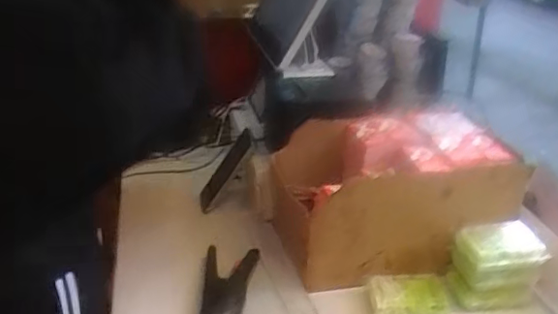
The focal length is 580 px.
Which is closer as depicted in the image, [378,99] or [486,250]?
[486,250]

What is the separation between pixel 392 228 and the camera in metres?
0.807

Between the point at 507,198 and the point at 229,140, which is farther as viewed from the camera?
the point at 229,140

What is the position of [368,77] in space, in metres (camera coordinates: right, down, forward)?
(0.158, -0.141, 1.020)

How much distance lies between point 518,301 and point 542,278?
46mm

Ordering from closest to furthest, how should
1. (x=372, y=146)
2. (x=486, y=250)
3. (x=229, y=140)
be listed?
1. (x=486, y=250)
2. (x=372, y=146)
3. (x=229, y=140)

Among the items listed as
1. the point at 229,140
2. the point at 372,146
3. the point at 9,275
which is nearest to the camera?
the point at 9,275

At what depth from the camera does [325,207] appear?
77.4 cm

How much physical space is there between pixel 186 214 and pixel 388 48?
453 mm

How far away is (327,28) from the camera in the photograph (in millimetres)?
1065

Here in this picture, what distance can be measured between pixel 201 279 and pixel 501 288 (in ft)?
1.394

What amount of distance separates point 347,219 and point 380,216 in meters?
0.045

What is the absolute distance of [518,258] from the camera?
2.489ft

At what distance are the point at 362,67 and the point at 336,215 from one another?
336mm

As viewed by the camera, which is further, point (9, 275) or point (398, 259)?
point (398, 259)

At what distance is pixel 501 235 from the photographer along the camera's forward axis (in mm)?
772

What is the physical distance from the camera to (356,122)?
0.913 m

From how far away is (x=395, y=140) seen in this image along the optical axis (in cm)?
84.3

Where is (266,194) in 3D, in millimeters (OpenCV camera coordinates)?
(-20, 62, 968)

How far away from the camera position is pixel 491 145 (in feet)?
2.770

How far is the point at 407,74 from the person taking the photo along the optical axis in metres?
1.021

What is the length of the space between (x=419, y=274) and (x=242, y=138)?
0.396m

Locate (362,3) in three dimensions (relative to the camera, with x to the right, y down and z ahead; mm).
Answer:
(148, -272, 1027)
